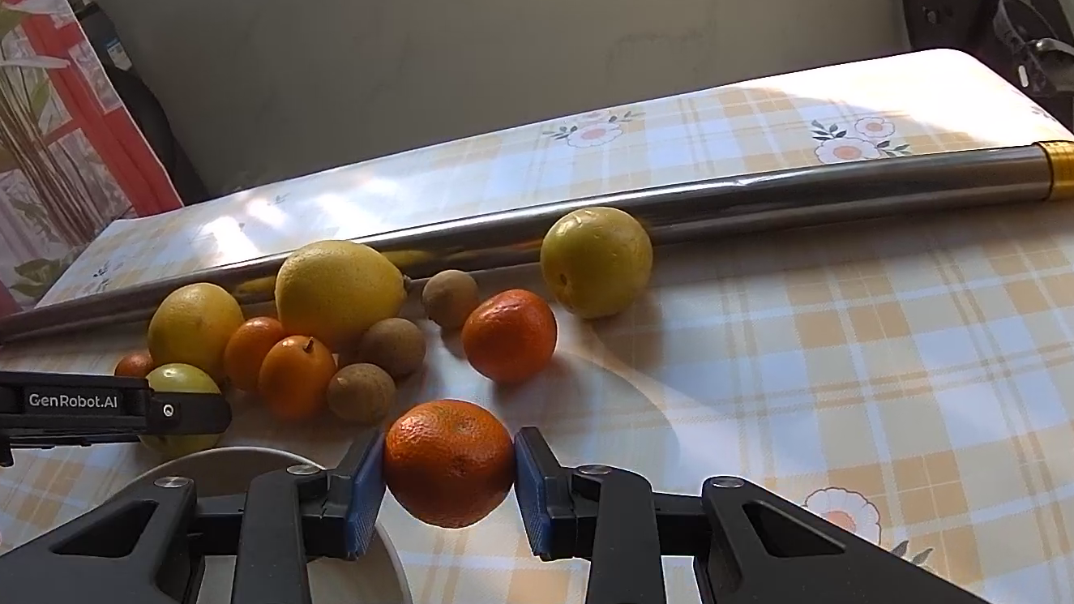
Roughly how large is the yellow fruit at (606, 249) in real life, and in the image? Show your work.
Physical span ~ 4.6 cm
Endpoints: (557, 299), (636, 220)
Apparent span = sqrt((636 - 557)**2 + (299 - 220)**2) = 112 px
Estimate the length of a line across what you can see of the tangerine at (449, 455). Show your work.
Physical span ~ 2.9 cm
Endpoints: (449, 400), (449, 527)
Apparent span = 527 - 400 = 127 px
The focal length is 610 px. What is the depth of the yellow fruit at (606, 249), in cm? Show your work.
Depth = focal length * physical span / apparent span = 610 * 4.6 / 112 = 25.1 cm
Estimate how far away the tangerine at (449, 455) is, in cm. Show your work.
Depth = focal length * physical span / apparent span = 610 * 2.9 / 127 = 13.9 cm
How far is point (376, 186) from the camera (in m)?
0.453
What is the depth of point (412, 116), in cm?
150.9
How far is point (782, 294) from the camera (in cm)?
23.0
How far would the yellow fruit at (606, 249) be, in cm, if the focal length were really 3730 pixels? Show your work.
Depth = focal length * physical span / apparent span = 3730 * 4.6 / 112 = 153.2 cm
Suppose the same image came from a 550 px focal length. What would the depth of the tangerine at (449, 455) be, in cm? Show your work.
Depth = focal length * physical span / apparent span = 550 * 2.9 / 127 = 12.6 cm
